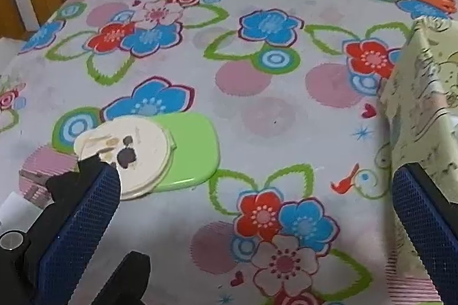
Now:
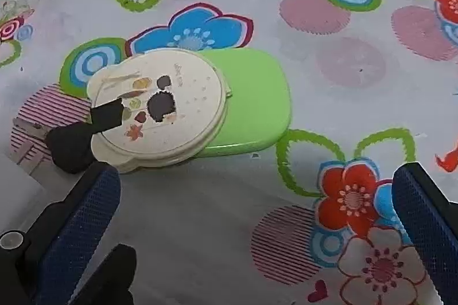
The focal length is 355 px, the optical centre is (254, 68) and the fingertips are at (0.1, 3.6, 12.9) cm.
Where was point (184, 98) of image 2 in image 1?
[141, 151]
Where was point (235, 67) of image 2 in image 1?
[178, 127]
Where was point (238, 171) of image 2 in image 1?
[181, 200]
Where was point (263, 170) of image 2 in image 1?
[198, 198]
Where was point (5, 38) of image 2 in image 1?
[4, 107]
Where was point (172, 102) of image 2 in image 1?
[134, 154]
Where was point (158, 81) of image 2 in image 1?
[124, 140]
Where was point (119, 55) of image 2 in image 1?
[95, 121]
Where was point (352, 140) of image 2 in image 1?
[263, 175]
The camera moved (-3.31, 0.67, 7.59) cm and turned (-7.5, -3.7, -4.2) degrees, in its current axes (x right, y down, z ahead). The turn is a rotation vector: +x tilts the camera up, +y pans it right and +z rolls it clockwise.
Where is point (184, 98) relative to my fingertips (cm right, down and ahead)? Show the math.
In image 1: (141, 151)
Lens distortion: too large to triangulate
Estimated depth ≈ 17.9 cm
Right of the camera = (x − centre x) × depth ÷ focal length = (184 − 254) × 17.9 ÷ 355 = -3.5 cm
Down from the camera = (y − centre y) × depth ÷ focal length = (98 − 68) × 17.9 ÷ 355 = 1.5 cm
From the fingertips = (right, down, depth) − fingertips = (-3.5, 1.5, 17.9) − (0.1, 3.6, 12.9) = (-3.6, -2.1, 5.0) cm
Between the fingers? no
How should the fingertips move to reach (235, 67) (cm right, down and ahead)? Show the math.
In image 1: (178, 127)
Lens distortion: too large to triangulate
Estimated depth ≈ 21.1 cm
Right of the camera = (x − centre x) × depth ÷ focal length = (235 − 254) × 21.1 ÷ 355 = -1.1 cm
Down from the camera = (y − centre y) × depth ÷ focal length = (67 − 68) × 21.1 ÷ 355 = -0.1 cm
From the fingertips = (right, down, depth) − fingertips = (-1.1, -0.1, 21.1) − (0.1, 3.6, 12.9) = (-1.2, -3.7, 8.2) cm
Between the fingers? no
